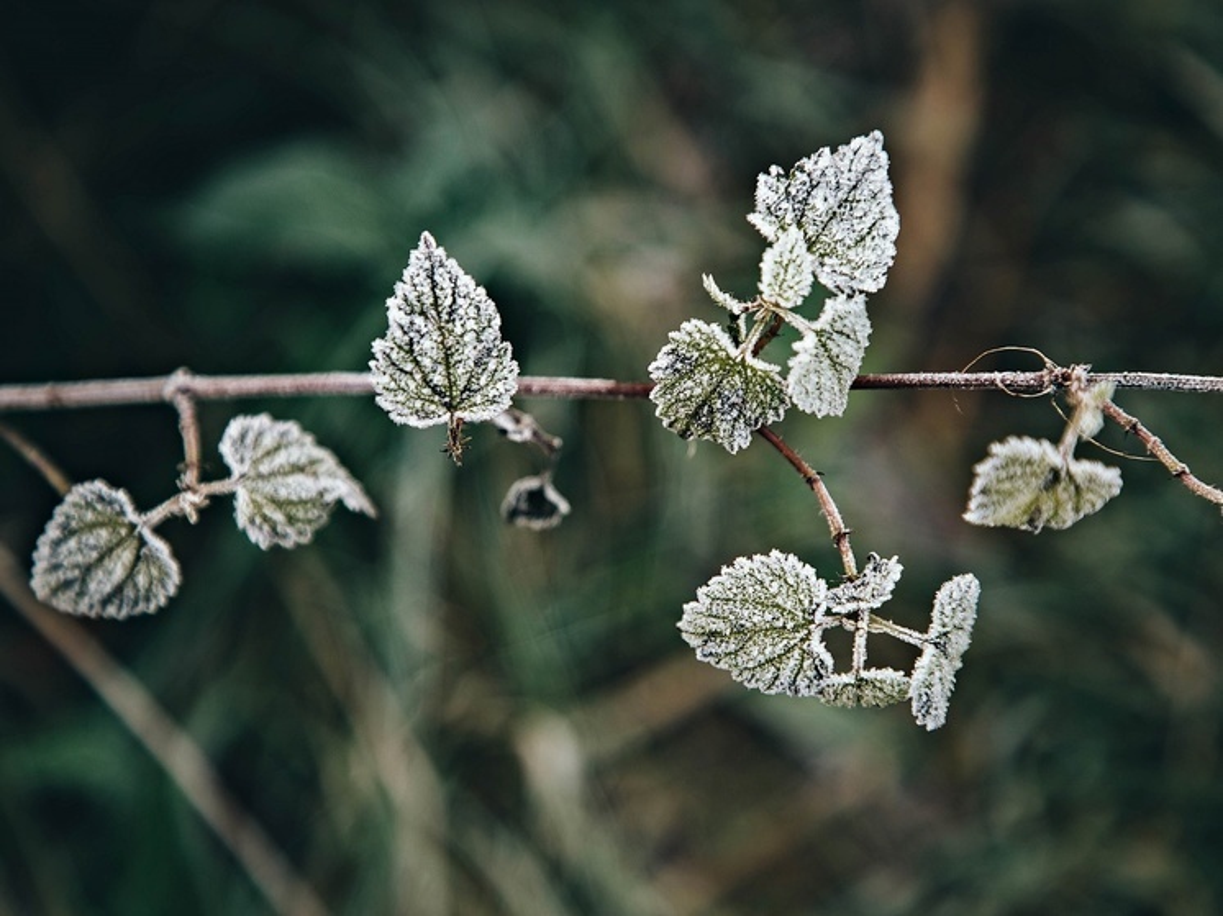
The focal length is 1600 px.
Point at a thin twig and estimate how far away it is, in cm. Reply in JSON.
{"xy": [818, 495], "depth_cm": 26.0}
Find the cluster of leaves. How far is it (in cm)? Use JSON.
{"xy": [800, 253], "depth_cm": 25.3}
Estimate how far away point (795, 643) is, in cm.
25.5
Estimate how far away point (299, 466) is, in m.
0.280
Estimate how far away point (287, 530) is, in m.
0.276
